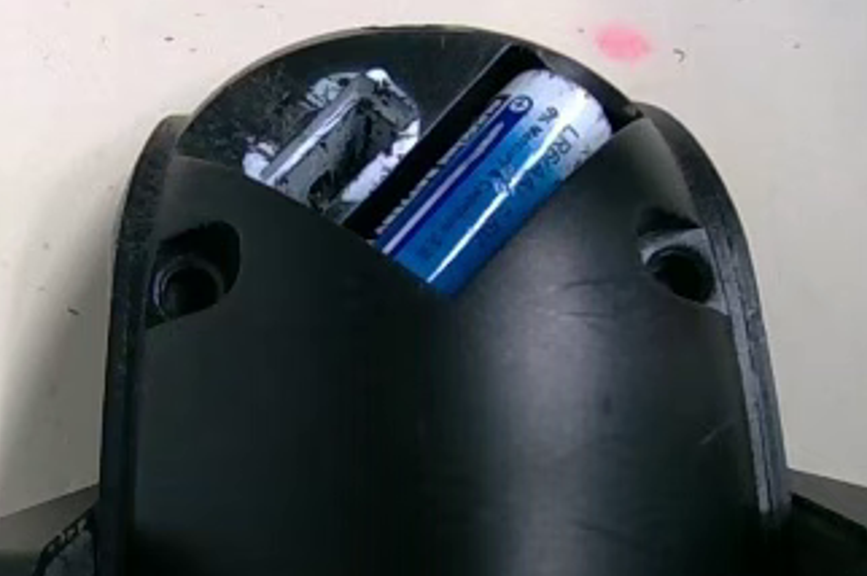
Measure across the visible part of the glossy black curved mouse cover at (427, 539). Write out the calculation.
Actual size ≈ 5.3 cm
Edges: (100, 542), (773, 536)
Size in pixels = sqrt((773 - 100)^2 + (542 - 536)^2) = 673 px
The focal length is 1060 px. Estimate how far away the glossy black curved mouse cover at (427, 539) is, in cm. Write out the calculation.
Distance from the camera = focal length * actual size / size in pixels = 1060 * 5.3 / 673 = 8.3 cm
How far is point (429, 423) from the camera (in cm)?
8.4
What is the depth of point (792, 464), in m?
0.109
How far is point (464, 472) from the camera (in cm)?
8.3
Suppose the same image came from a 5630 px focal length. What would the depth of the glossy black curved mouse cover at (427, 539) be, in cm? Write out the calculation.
Distance from the camera = focal length * actual size / size in pixels = 5630 * 5.3 / 673 = 44.3 cm
